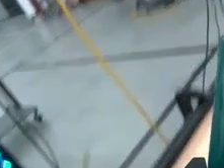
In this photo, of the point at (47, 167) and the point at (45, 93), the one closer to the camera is the point at (47, 167).
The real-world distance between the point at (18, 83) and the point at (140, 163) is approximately 3.07 m.
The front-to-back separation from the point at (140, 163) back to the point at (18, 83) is 2.70 m.
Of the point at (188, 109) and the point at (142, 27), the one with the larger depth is the point at (142, 27).
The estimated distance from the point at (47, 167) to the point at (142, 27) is 2.52 m.
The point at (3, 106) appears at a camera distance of 3.77 m.
